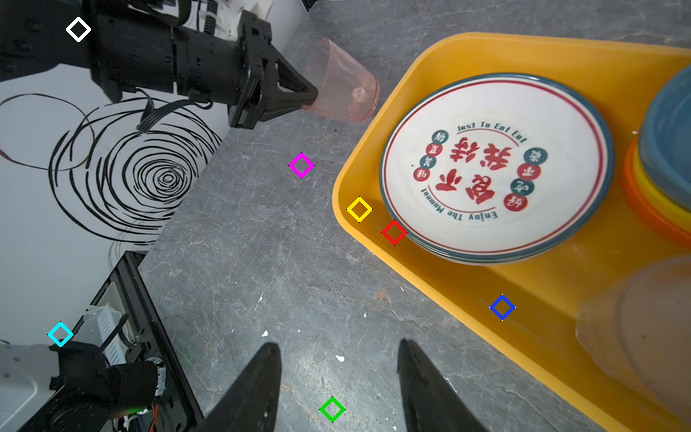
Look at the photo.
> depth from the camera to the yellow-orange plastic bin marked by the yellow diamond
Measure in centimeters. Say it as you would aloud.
Thirty centimetres
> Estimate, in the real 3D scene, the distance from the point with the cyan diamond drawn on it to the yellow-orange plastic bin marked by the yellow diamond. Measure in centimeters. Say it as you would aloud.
Seventy-three centimetres
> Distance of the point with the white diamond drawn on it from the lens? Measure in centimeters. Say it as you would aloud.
Seventeen centimetres
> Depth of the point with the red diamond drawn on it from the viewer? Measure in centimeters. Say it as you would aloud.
Thirty centimetres
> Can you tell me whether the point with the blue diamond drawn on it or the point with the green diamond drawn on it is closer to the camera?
The point with the blue diamond drawn on it
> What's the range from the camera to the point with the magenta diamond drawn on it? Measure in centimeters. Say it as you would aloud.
Forty-one centimetres
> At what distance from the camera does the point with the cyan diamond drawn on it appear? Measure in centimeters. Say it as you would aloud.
Fifty-four centimetres
